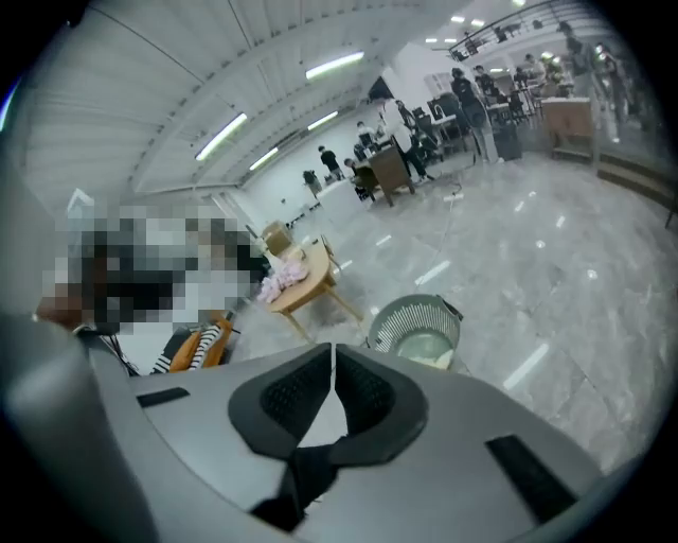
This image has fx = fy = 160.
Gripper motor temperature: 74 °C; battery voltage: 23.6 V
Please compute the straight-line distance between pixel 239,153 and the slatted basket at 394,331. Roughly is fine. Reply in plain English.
Close to 5.3 m.
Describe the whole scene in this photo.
A fisheye view shows a large, bright indoor space with a shiny floor and strip lights on a pale ceiling. Near the dark gripper jaws are a basket and a small wooden table holding something pink, while people stand and sit around desks in the background. An area on the left has been pixelated.
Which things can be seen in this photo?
There is a small wooden table with something pink on it, a plastic basket, striped and orange fabric, desks, people and ceiling lights.
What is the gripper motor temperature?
The gripper motor temperature is 74 °C.
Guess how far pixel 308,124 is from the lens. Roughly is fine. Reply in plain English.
Somewhere near 4.0 m.
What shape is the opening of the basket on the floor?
The basket's opening is rounded.
